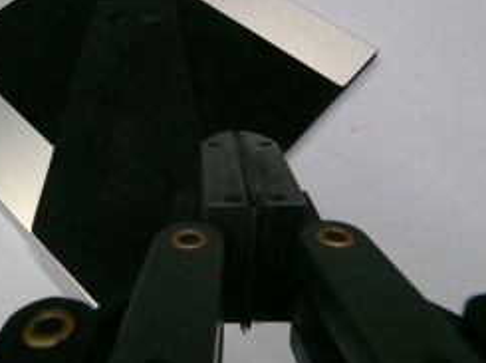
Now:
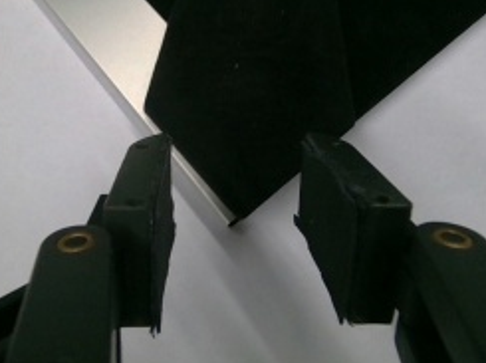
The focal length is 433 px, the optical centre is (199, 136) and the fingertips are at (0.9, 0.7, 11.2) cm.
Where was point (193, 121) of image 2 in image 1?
[75, 238]
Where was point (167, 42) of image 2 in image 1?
[53, 167]
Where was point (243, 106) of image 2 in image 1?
[121, 215]
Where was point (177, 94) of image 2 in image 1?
[61, 214]
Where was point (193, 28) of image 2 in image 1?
[75, 152]
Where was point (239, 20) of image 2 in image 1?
[113, 139]
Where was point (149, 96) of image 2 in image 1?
[37, 217]
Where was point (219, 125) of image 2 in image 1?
[101, 236]
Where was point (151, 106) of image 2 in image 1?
[39, 227]
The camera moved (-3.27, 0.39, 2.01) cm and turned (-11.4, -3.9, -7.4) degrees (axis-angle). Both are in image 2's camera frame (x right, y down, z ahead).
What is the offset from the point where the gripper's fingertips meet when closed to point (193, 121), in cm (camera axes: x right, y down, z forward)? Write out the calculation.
In image 1: (75, 238)
Lens distortion: small
With the camera's turn undone = (75, 238) rotated by (11.4, 3.9, 7.4) degrees = (103, 135)
Disparity in x = 103 - 193 = -90 px
Pixels from centre = 103 - 199 = -96 px
Depth = (focal length * move right - pixels from centre * move ahead) / disparity = (433 * (-3.27) - (-96) * 2.01) / (-90) = (-1415.91 - (-192.96)) / (-90) = -1222.95 / (-90) = 13.6 cm
Right of the camera = (x - centre x) * depth / focal length = (193 - 199) * 13.6 / 433 = -0.2 cm
Down from the camera = (y - centre y) * depth / focal length = (121 - 136) * 13.6 / 433 = -0.5 cm
Offset = (right, down, depth) - fingertips = (-0.2, -0.5, 13.6) - (0.9, 0.7, 11.2) = (-1.1, -1.2, 2.4) cm
Between the fingers? no
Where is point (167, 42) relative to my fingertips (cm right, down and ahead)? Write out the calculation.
In image 1: (53, 167)
Lens distortion: small
With the camera's turn undone = (53, 167) rotated by (11.4, 3.9, 7.4) degrees = (87, 64)
Disparity in x = 87 - 167 = -80 px
Pixels from centre = 87 - 199 = -112 px
Depth = (focal length * move right - pixels from centre * move ahead) / disparity = (433 * (-3.27) - (-112) * 2.01) / (-80) = (-1415.91 - (-225.12)) / (-80) = -1190.79 / (-80) = 14.9 cm
Right of the camera = (x - centre x) * depth / focal length = (167 - 199) * 14.9 / 433 = -1.1 cm
Down from the camera = (y - centre y) * depth / focal length = (42 - 136) * 14.9 / 433 = -3.2 cm
Offset = (right, down, depth) - fingertips = (-1.1, -3.2, 14.9) - (0.9, 0.7, 11.2) = (-2.0, -3.9, 3.7) cm
Between the fingers? no
